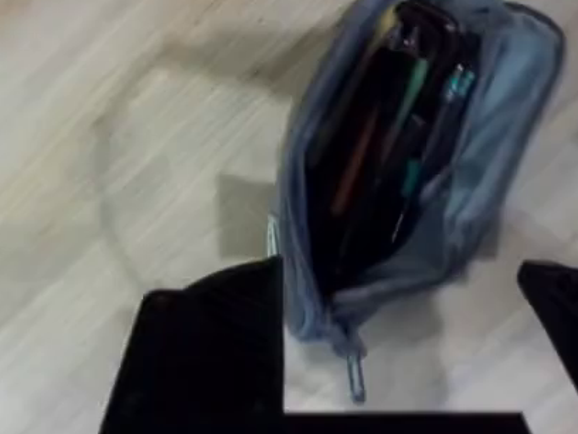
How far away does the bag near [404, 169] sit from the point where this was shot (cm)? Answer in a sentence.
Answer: Measured from the camera, the bag near [404, 169] is 30.7 cm away.
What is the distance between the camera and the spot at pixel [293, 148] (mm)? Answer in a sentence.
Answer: The spot at pixel [293, 148] has a depth from the camera of 258 mm.
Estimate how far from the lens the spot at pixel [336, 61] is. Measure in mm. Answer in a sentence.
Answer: The depth of the spot at pixel [336, 61] is 262 mm.
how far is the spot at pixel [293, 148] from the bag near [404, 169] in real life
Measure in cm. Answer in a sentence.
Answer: Measured point to point, the bag near [404, 169] and the spot at pixel [293, 148] are 8.3 cm apart.
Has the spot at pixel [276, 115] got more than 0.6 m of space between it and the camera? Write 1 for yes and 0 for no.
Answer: 0
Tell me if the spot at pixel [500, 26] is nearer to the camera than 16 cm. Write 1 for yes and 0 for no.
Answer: 0
